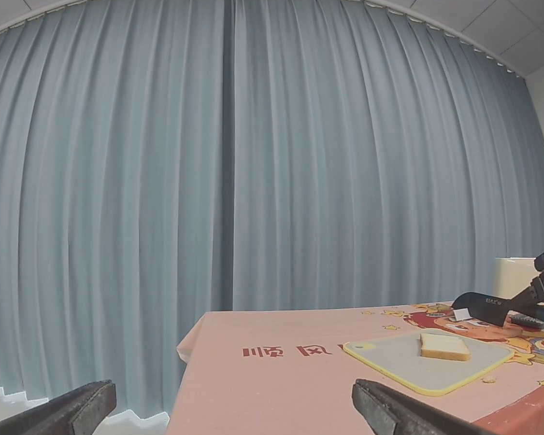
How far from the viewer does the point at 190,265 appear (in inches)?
43.89

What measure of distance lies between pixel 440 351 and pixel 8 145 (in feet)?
6.715

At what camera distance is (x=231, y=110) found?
1.286 metres

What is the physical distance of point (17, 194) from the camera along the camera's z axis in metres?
0.974

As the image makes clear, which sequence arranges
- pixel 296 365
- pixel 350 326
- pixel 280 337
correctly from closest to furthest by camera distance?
pixel 296 365 < pixel 280 337 < pixel 350 326

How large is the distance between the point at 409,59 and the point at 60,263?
2.571 m

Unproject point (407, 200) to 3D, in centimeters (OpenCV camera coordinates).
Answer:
(78.0, -11.7, 141.3)

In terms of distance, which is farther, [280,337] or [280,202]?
[280,202]

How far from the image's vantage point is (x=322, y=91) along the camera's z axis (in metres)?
1.448

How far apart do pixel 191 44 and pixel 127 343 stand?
1.715 m

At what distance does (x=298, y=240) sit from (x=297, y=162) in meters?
0.409

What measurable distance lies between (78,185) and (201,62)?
3.126 feet

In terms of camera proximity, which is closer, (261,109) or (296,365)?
(296,365)

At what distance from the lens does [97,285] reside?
1000mm

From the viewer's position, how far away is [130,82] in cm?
122.4

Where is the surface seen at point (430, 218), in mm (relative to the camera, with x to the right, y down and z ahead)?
(963, -22, 1447)

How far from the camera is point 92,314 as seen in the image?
986mm

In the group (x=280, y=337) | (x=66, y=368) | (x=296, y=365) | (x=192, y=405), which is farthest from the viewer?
(x=66, y=368)

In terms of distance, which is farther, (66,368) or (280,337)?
(66,368)

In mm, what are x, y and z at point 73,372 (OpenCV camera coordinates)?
(-1006, 780, 879)

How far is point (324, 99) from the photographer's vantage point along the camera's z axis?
4.720 ft

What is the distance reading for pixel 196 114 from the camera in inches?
48.97

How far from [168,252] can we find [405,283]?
4.194ft
